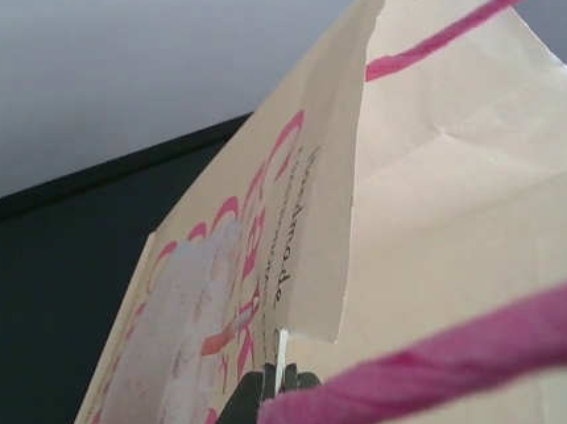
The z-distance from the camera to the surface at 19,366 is 36 cm.
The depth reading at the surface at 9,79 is 38 cm.
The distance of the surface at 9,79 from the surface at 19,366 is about 21 cm.
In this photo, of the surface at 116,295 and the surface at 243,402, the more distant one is the surface at 116,295.
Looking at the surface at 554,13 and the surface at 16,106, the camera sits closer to the surface at 16,106.
